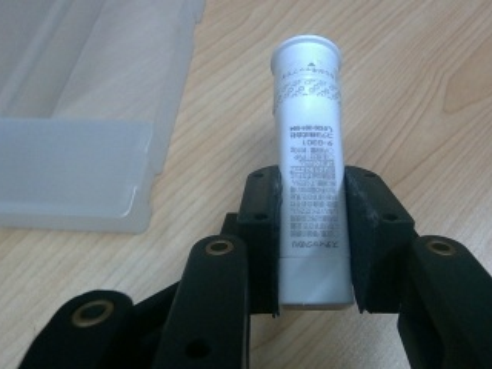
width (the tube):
1.9 cm
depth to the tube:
9.8 cm
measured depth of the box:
14.1 cm
